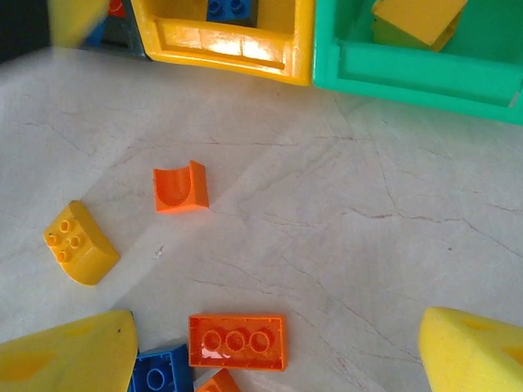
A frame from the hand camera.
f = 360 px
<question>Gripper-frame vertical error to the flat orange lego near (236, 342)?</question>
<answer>11.2 cm down</answer>
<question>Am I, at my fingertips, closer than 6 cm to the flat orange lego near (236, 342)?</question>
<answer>No</answer>
